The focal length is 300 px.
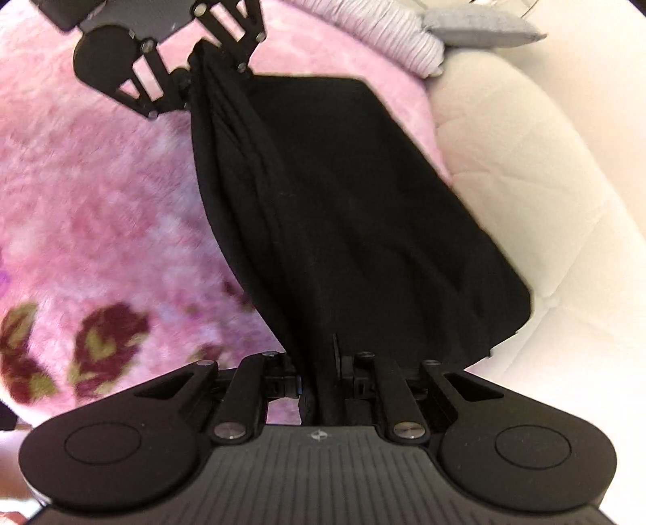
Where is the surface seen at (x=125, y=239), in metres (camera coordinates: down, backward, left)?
(-0.024, -0.154, 0.123)

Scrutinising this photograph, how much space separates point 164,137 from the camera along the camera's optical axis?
0.202 metres

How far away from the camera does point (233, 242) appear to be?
0.142 metres

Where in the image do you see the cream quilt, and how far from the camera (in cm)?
(544,182), 31.4 cm

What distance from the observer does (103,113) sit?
17.6 cm

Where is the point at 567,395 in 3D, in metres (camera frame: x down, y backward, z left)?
(0.108, -0.196, -0.223)

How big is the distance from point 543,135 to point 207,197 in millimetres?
501

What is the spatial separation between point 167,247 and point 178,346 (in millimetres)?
63

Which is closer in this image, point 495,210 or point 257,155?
point 257,155

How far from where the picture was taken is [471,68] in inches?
23.71

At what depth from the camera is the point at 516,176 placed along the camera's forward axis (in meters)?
0.354

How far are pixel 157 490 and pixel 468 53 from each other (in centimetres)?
104.8

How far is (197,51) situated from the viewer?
170 millimetres

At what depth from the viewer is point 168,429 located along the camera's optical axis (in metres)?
0.053

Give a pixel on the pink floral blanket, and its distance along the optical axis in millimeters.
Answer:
[101, 210], 151 millimeters

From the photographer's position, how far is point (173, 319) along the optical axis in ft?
0.496

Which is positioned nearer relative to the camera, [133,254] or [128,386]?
[128,386]

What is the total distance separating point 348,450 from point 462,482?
0.076 ft

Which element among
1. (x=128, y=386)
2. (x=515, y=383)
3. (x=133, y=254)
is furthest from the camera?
(x=515, y=383)
